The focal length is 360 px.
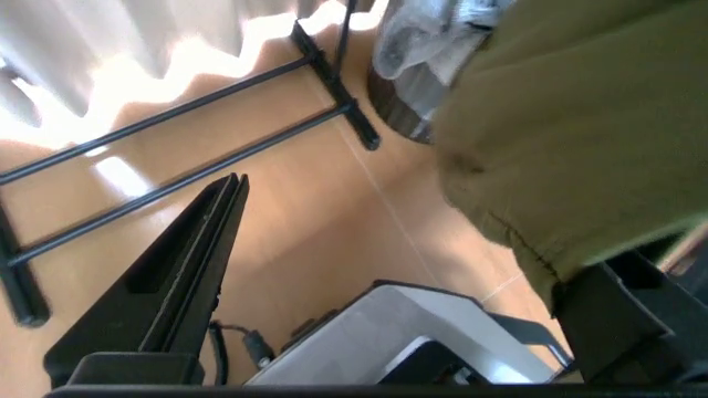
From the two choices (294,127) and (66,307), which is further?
(294,127)

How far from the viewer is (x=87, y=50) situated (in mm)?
697

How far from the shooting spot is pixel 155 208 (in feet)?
2.473

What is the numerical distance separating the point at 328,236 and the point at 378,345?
0.362 metres

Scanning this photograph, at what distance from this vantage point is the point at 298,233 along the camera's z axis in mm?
784

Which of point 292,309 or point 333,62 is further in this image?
point 333,62

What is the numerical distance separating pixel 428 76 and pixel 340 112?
28.4 cm

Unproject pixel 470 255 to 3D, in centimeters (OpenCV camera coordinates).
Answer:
(27.3, 13.0, 84.3)

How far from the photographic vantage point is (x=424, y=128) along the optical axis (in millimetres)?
847

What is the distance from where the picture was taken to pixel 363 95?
0.953 metres

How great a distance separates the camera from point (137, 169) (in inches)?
30.53

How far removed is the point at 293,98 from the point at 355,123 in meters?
0.171

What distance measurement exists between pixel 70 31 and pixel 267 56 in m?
0.412

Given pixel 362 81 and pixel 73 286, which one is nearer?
pixel 73 286

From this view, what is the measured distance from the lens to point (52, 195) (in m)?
0.723

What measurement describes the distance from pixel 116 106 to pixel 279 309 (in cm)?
58.0

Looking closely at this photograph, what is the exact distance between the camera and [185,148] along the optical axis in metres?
0.811

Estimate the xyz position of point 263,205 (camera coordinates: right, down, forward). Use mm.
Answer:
(-198, 11, 793)

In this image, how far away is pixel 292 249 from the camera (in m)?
0.770

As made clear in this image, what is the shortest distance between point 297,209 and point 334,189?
3.93 inches

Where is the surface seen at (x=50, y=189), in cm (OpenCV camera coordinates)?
(-61.9, -2.2, 72.5)
